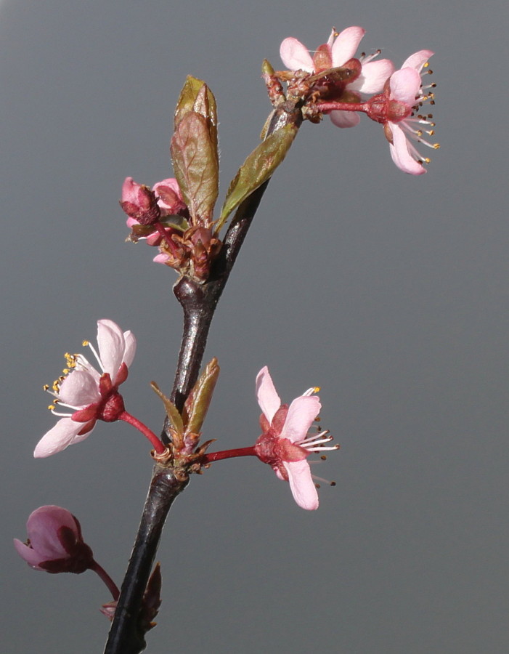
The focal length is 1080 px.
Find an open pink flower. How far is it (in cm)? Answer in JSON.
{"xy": [289, 437], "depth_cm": 15.9}
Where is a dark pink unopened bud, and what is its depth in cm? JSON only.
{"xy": [54, 542], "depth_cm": 17.4}
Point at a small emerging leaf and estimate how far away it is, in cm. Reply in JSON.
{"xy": [195, 166], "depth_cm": 15.9}
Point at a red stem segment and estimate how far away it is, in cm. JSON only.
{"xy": [228, 454], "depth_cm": 15.6}
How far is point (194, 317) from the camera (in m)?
0.165
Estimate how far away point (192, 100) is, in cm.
16.5
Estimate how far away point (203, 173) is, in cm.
15.9
